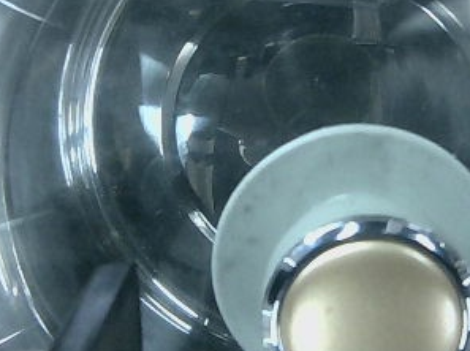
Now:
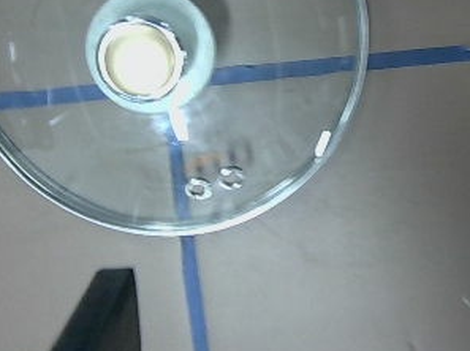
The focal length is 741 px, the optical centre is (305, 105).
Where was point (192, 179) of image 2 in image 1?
out of view
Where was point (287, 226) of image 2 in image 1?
out of view
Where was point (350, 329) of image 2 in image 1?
out of view
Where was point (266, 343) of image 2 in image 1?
out of view
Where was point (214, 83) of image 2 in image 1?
out of view
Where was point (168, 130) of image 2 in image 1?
out of view
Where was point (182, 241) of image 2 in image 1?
out of view
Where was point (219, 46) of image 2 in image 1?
out of view
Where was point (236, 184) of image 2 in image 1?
out of view
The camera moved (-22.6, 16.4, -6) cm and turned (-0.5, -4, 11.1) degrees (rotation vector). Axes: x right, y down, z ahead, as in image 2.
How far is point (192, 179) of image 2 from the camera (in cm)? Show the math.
In image 1: out of view, so can't triangulate
Estimated depth: about 45.3 cm
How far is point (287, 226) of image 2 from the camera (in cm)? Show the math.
In image 1: out of view, so can't triangulate
Estimated depth: about 46.1 cm
